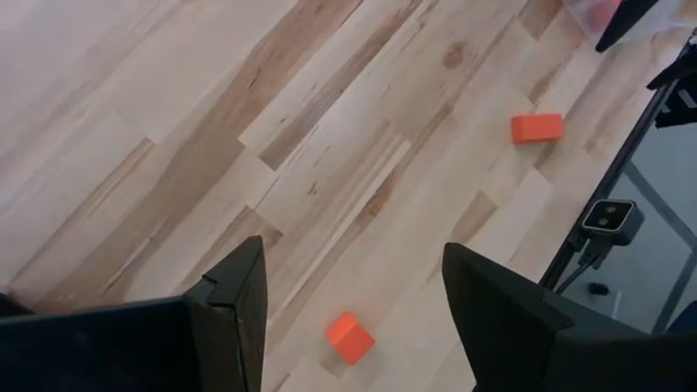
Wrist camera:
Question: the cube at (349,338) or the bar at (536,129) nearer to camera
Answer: The cube.

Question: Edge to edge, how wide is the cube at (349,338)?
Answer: The cube at (349,338): about 3.3 centimeters.

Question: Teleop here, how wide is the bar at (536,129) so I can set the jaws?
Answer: Something like 3.2 centimeters.

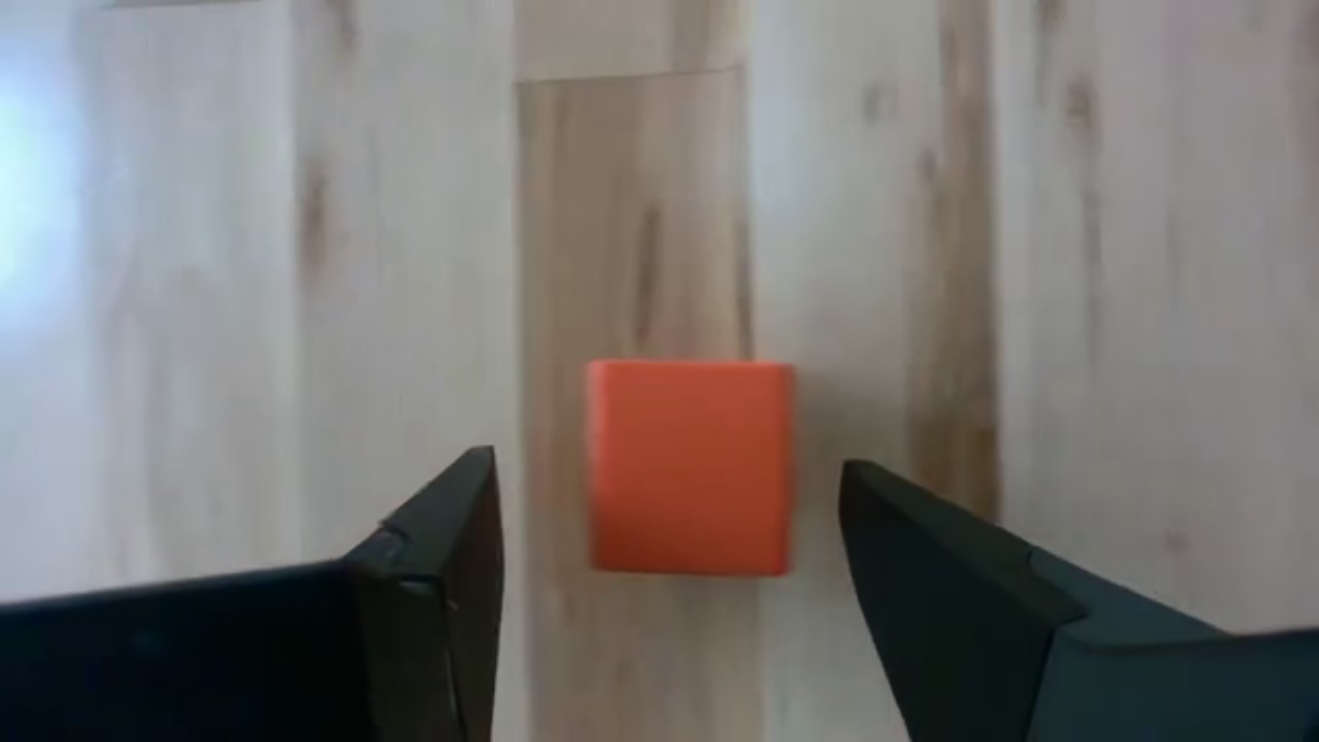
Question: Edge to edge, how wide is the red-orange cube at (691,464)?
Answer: The red-orange cube at (691,464): about 2.9 centimeters.

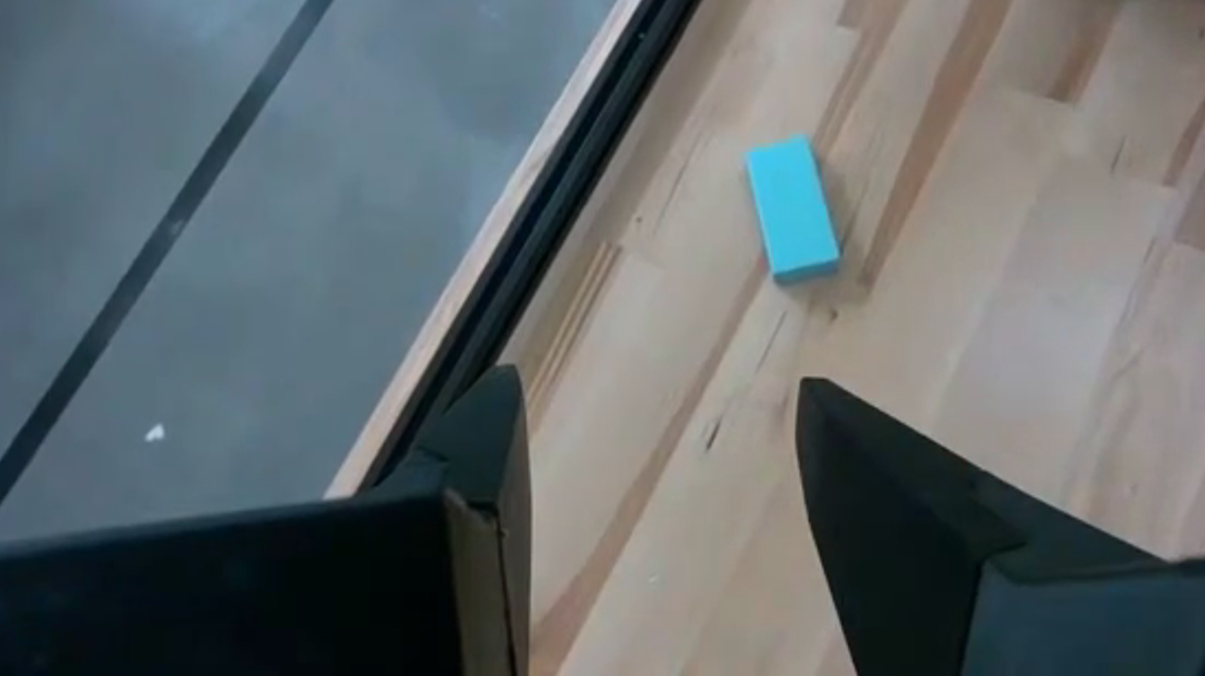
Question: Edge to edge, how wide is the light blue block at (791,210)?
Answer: The light blue block at (791,210): about 3.1 centimeters.

